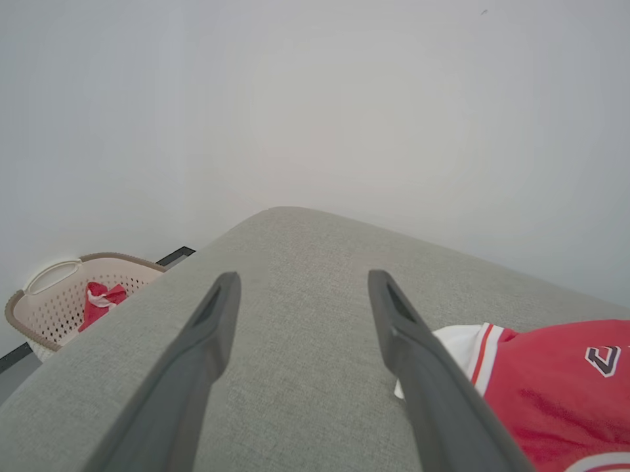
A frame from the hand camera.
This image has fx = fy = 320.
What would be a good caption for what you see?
A robot gripper reaches over a grey surface with a red and white garment on it and a laundry basket nearby.

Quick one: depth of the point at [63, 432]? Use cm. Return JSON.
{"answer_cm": 21.8}

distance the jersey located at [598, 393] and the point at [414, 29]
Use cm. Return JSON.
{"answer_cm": 53.9}

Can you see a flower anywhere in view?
No, I don't see a flower anywhere.

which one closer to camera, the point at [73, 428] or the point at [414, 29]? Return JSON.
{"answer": "point at [73, 428]"}

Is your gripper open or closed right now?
My gripper is open.

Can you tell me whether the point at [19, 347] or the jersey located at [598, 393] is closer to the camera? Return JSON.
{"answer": "jersey located at [598, 393]"}

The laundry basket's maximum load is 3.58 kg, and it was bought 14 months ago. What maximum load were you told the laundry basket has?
The laundry basket's maximum load is 3.58 kg.

